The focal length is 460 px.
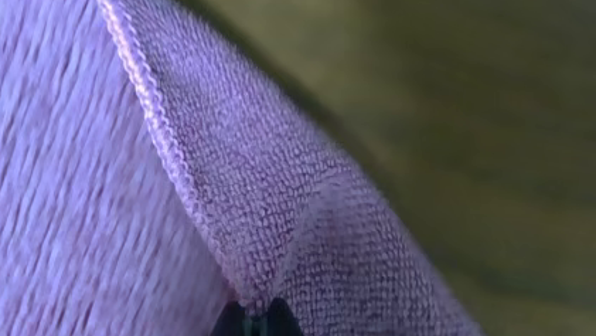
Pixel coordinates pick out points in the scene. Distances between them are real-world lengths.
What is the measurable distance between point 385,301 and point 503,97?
0.063 m

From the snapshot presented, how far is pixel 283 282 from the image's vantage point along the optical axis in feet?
0.316

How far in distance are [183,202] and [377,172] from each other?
1.93 inches

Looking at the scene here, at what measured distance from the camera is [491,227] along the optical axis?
12.1 centimetres

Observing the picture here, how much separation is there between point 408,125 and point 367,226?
32mm

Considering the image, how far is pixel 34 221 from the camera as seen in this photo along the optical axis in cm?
10.2

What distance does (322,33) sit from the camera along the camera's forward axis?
119mm

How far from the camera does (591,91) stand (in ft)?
0.428

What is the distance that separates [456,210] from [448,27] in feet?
0.157

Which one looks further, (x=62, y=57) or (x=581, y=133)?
(x=581, y=133)

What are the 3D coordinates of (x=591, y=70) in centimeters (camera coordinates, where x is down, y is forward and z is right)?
(-2.6, 13.1, 7.8)

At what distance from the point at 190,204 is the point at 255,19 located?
5.1cm

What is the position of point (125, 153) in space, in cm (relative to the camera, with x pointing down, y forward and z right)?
(-0.3, 10.3, -4.0)

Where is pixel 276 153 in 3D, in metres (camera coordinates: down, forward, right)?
(-0.003, 0.100, -0.005)

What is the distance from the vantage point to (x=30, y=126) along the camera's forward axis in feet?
0.341

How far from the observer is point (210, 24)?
0.115m

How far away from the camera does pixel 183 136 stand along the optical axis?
9.5 cm

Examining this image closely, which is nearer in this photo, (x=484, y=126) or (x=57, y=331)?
(x=57, y=331)

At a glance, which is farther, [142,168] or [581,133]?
[581,133]

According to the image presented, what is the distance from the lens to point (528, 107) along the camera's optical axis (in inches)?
5.00

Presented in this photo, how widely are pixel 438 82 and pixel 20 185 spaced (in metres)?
0.107
